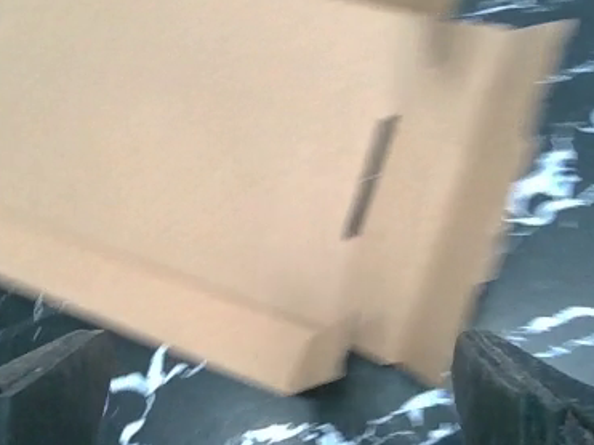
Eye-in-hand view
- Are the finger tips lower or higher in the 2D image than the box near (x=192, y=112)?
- lower
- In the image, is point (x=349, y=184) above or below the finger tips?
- above
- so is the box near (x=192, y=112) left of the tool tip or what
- yes
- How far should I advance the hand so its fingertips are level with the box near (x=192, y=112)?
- 14.1 centimeters
